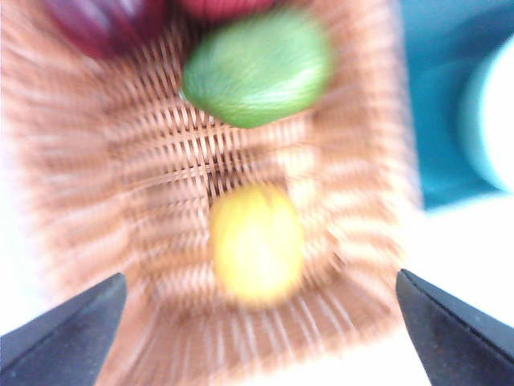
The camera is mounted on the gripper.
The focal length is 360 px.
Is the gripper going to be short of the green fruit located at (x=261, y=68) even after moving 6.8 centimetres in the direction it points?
yes
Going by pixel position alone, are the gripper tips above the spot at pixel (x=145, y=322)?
Yes.
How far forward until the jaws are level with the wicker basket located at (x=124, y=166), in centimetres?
13.6 centimetres or so.
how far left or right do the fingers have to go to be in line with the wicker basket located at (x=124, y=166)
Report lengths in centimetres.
Roughly 9.6 centimetres to the left for the wicker basket located at (x=124, y=166).
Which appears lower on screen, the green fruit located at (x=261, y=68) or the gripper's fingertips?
In the 2D image, the gripper's fingertips appear lower than the green fruit located at (x=261, y=68).
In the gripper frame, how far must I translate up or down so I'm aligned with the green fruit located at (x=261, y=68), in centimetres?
For the arm to point straight at the green fruit located at (x=261, y=68), its up/down shift in the gripper's frame is 6.5 centimetres up.
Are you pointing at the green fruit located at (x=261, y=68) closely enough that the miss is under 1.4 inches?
no
